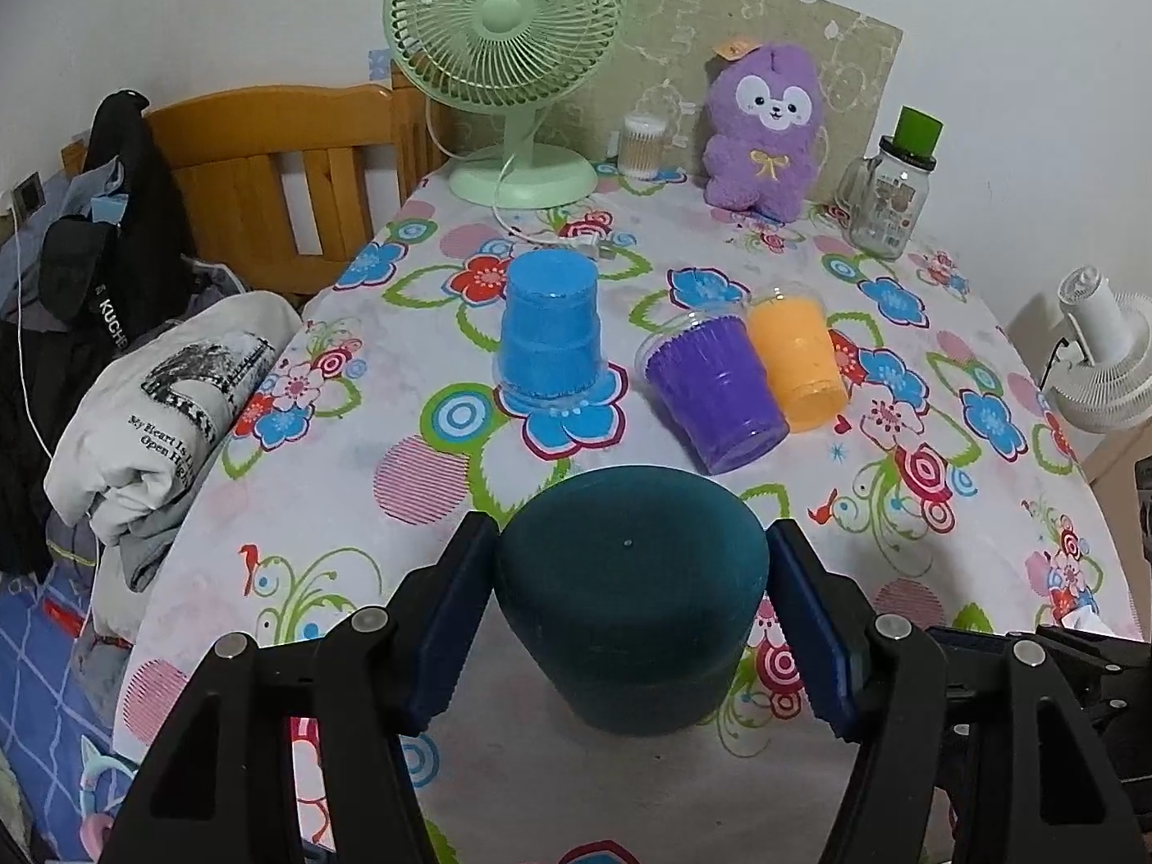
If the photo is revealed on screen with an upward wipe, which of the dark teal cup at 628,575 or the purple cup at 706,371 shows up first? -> the dark teal cup
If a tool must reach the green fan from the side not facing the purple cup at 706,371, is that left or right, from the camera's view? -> left
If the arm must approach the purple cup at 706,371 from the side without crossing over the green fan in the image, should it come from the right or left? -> right
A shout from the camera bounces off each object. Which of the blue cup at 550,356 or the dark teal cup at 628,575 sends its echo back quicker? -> the dark teal cup
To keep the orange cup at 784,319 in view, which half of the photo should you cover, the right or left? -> left
